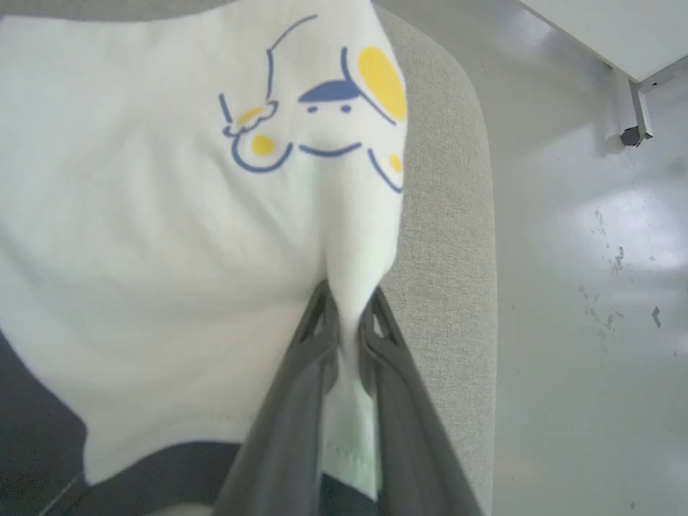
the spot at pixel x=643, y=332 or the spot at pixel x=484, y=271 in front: spot at pixel x=484, y=271
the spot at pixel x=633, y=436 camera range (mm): 796
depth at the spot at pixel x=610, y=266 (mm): 891
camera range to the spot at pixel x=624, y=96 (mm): 1096
